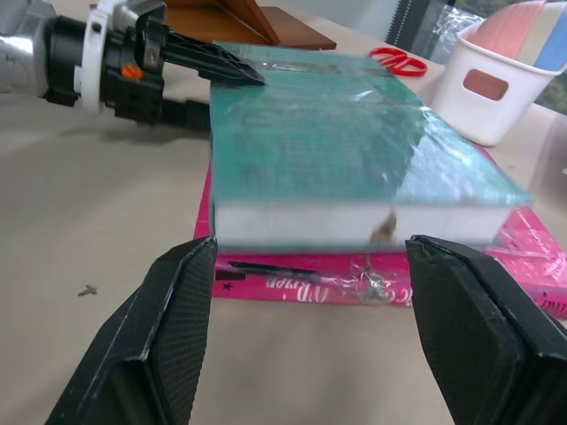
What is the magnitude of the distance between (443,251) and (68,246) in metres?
0.185

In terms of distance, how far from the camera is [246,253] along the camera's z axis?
0.556 ft

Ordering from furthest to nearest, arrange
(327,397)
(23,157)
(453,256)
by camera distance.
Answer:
(23,157)
(327,397)
(453,256)

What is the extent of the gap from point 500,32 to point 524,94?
61mm

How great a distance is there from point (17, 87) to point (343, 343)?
24.0cm

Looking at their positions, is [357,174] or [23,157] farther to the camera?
[23,157]

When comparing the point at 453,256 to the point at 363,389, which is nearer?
the point at 453,256

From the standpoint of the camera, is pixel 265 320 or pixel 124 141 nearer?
pixel 265 320

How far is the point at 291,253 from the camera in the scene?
173 mm

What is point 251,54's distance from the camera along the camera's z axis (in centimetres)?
29.9

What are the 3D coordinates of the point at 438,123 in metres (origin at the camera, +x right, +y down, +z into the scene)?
(0.109, -0.061, 0.238)

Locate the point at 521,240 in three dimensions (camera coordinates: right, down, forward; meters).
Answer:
(0.141, 0.016, 0.202)

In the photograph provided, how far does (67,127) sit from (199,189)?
0.118 meters

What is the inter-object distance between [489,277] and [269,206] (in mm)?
98

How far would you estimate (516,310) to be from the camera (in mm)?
61

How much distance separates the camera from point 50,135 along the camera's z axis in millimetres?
252

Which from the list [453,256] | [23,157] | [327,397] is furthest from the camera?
[23,157]

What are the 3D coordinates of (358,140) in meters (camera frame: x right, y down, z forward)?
(0.046, -0.042, 0.204)

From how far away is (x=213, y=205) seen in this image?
0.501ft

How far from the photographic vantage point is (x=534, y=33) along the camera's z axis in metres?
0.303

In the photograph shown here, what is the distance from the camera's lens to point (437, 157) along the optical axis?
19.7 cm

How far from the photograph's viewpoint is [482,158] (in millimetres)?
204

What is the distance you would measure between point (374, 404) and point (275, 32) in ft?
1.387
